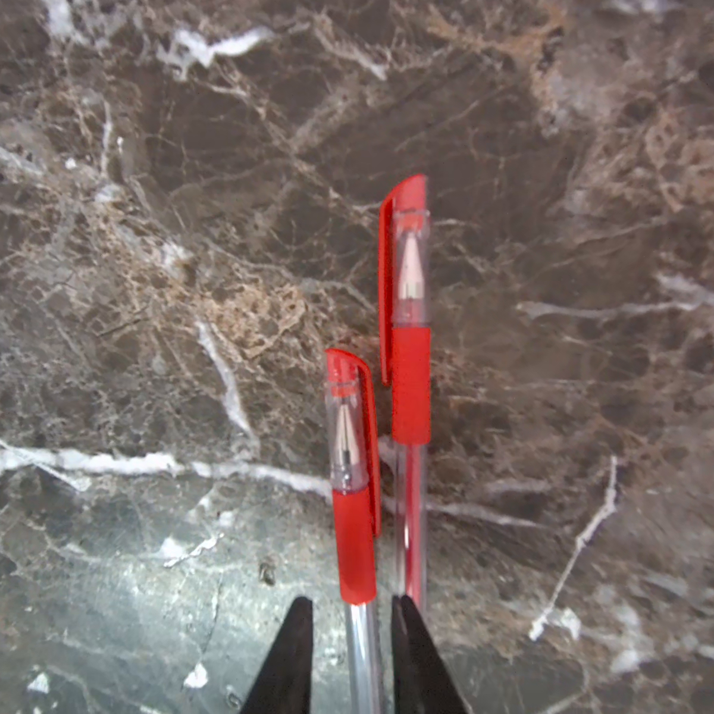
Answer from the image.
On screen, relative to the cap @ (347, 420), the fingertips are lower.
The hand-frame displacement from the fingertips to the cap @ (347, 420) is 0.1 cm to the right, 2.3 cm up and 3.1 cm forward.
